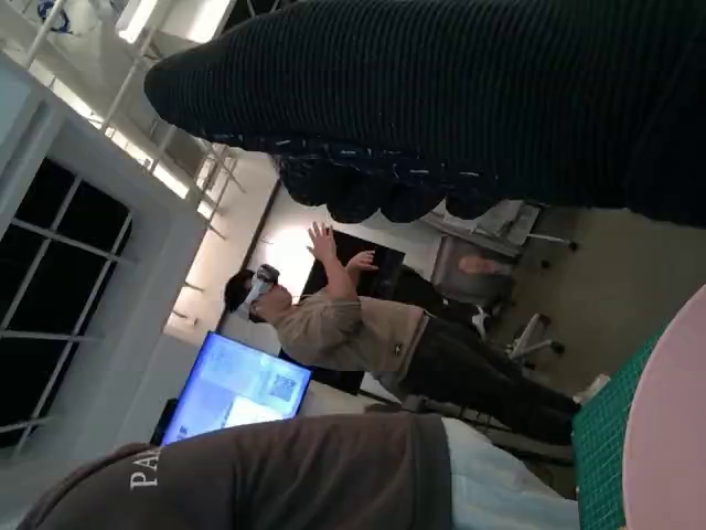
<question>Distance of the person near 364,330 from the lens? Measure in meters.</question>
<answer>1.442 meters</answer>
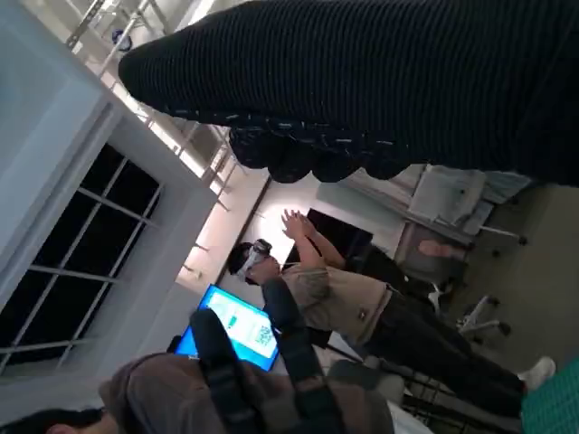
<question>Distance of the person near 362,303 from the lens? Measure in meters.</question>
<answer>1.242 meters</answer>
